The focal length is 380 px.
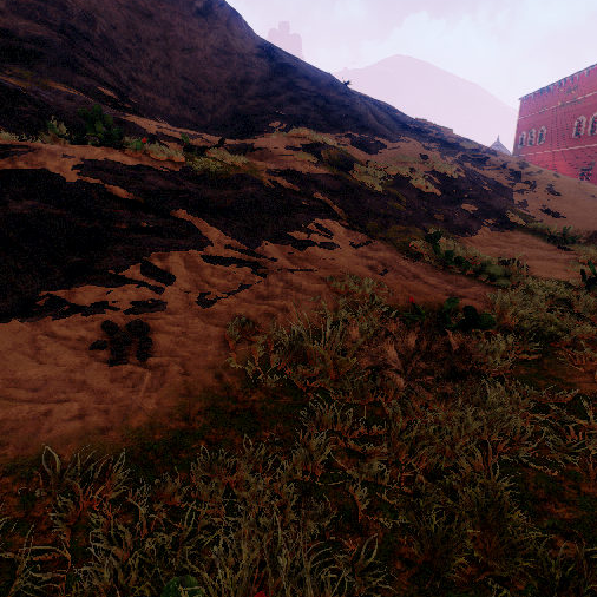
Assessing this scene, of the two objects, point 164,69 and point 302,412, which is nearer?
point 302,412

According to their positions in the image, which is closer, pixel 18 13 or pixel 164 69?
pixel 18 13

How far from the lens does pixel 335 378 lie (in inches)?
114

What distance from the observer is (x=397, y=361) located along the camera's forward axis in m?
2.81

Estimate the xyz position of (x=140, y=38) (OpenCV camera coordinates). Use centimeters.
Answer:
(-495, -826, 1197)

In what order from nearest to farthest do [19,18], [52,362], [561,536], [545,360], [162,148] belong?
[561,536] → [52,362] → [545,360] → [162,148] → [19,18]

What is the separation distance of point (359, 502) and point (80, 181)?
13.3 ft

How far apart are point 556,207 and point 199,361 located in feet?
50.8

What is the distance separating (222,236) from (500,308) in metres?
3.32

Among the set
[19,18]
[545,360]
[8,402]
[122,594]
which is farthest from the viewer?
[19,18]

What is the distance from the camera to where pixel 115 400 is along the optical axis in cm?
236

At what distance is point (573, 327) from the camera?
157 inches

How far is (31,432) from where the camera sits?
6.82 ft

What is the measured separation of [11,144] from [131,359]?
3087 millimetres

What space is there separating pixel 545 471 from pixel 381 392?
104 centimetres

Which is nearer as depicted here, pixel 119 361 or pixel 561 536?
pixel 561 536

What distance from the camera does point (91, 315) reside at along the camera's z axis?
3032 mm

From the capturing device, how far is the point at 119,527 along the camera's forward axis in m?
1.61

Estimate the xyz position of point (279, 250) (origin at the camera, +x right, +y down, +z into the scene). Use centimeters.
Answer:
(-24, -63, 490)

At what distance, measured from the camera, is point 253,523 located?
1.71 m

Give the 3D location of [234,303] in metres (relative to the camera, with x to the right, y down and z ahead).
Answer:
(-0.60, 0.04, 3.64)

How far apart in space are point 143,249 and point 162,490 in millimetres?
2599

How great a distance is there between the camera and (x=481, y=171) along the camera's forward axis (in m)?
15.8
